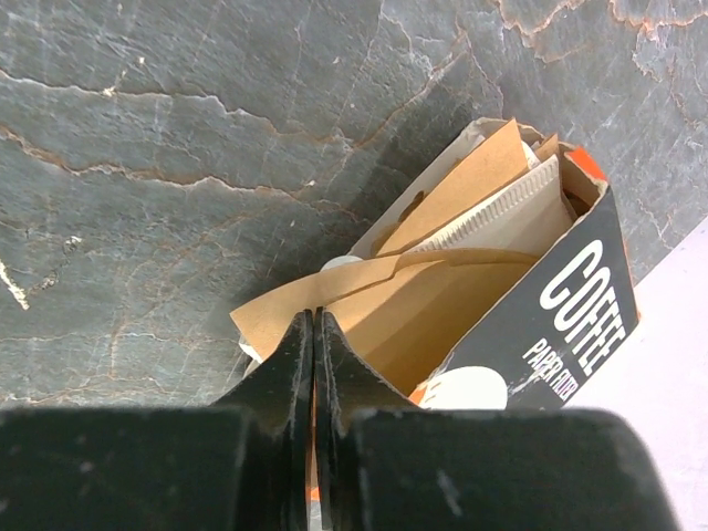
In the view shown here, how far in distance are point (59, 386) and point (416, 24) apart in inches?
5.97

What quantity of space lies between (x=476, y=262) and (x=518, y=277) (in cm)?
1.5

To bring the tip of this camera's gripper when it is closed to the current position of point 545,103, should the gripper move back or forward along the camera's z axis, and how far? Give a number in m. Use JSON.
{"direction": "forward", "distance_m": 0.041}

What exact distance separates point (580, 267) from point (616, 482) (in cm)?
13.8

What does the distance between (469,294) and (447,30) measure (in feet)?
0.266

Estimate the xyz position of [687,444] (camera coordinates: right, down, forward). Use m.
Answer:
(0.237, 0.128, 0.356)

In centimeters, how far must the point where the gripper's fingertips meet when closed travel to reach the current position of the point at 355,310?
1.4

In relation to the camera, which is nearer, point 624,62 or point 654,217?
point 624,62

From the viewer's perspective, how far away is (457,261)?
0.156 metres

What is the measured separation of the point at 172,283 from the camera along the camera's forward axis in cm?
14.1

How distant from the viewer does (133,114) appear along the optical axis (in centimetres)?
10.9

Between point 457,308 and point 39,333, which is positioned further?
point 457,308

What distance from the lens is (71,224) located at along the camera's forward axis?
11.5cm

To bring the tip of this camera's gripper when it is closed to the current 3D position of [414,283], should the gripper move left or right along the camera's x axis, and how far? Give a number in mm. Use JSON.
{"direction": "right", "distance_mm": 31}

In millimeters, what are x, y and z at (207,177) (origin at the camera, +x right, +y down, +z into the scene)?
(-40, -24, 129)

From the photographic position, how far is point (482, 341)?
0.152 meters

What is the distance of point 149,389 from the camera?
16.1 cm

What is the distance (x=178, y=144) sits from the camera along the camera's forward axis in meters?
0.119

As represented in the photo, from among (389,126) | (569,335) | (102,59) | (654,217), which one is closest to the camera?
(102,59)

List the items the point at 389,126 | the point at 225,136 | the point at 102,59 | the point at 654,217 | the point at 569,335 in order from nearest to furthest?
the point at 102,59, the point at 225,136, the point at 389,126, the point at 569,335, the point at 654,217

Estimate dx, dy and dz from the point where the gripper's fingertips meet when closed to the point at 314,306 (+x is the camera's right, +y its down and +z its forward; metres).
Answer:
(0.000, -0.004, 0.003)

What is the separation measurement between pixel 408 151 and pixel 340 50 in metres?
0.046

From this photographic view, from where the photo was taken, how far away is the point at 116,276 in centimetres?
13.0

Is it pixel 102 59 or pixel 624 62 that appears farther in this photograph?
pixel 624 62

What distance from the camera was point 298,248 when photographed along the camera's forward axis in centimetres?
16.2

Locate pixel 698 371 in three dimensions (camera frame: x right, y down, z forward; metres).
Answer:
(0.255, 0.078, 0.371)
